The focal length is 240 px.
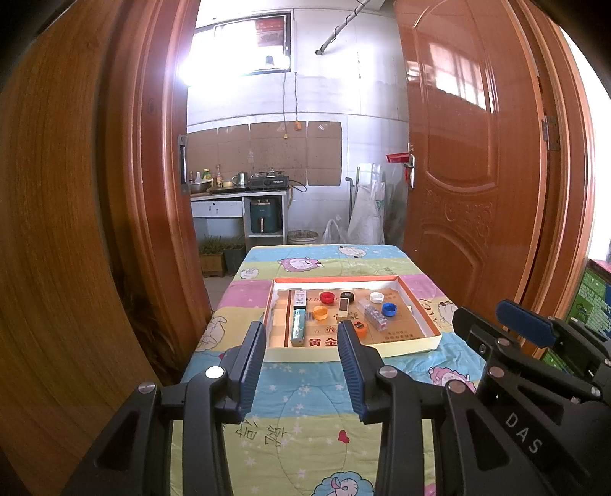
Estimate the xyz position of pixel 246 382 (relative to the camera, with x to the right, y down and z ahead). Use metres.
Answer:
(-0.021, 0.043, 0.077)

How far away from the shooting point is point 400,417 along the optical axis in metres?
0.055

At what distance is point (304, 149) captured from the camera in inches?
81.54

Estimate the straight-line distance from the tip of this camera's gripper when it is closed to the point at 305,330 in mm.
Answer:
290

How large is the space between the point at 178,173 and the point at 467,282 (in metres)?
0.921

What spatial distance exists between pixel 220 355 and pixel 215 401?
0.315 metres

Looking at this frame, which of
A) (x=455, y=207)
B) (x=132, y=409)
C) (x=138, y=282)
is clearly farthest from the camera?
(x=455, y=207)

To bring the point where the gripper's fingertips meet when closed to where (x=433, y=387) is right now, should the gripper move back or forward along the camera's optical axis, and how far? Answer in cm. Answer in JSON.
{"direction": "back", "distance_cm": 6.0}

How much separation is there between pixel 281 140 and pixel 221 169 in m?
0.669

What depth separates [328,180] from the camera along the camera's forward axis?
2.187 metres

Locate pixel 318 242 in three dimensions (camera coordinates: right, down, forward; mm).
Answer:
(134, -209, 2041)

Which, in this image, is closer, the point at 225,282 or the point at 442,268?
the point at 442,268

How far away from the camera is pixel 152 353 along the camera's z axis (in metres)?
0.261

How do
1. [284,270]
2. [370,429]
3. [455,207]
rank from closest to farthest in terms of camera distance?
[370,429]
[284,270]
[455,207]

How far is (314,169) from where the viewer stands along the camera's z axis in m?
2.147

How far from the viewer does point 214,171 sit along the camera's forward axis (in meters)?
2.133

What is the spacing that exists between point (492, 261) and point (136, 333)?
2.934ft

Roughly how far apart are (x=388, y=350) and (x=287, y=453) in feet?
0.707

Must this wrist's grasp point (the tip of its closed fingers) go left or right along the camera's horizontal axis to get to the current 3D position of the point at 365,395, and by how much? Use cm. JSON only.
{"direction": "right", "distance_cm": 2.2}

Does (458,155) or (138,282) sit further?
(458,155)

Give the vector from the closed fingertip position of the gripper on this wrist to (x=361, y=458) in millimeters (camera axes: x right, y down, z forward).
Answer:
(66, 181, 62)

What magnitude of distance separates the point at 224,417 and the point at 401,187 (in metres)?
1.930

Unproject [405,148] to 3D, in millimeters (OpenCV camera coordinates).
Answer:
(1058, -1227, 2044)

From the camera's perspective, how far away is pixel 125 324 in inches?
8.22

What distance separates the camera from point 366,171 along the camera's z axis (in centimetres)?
216.8

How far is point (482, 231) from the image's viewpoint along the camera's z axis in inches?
24.23

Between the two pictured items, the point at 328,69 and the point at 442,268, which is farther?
the point at 328,69
